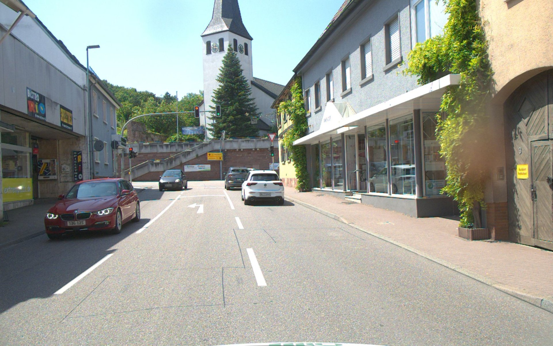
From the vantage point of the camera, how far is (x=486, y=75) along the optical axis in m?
9.32

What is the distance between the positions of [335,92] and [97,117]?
15949 mm

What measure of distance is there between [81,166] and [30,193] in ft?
16.2

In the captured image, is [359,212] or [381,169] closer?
[359,212]

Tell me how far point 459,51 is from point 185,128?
6252 cm

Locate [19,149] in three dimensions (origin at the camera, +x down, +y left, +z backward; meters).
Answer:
(-0.83, 11.13, -19.75)

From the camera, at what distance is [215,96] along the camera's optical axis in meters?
69.5

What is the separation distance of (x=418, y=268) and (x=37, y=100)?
651 inches

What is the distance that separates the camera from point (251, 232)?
11405 millimetres

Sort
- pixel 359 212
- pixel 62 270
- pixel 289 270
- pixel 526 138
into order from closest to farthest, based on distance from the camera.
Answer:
pixel 289 270 < pixel 62 270 < pixel 526 138 < pixel 359 212

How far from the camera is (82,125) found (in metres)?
25.0

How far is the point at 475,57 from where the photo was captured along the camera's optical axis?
9.42 m

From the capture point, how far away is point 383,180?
17.2 m

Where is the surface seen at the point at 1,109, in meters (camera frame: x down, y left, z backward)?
(-1.82, 8.90, -14.78)

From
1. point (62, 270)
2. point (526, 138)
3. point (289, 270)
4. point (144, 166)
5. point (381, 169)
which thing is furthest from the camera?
point (144, 166)

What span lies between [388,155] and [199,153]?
49.7 meters

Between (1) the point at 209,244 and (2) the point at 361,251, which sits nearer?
(2) the point at 361,251

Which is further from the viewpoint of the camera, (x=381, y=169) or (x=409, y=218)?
(x=381, y=169)

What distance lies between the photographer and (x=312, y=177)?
1044 inches

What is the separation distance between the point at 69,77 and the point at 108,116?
297 inches

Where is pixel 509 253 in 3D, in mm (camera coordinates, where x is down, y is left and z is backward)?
(1366, -3955, -8062)

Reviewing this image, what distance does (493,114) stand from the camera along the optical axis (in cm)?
931

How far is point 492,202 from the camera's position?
9.44 m
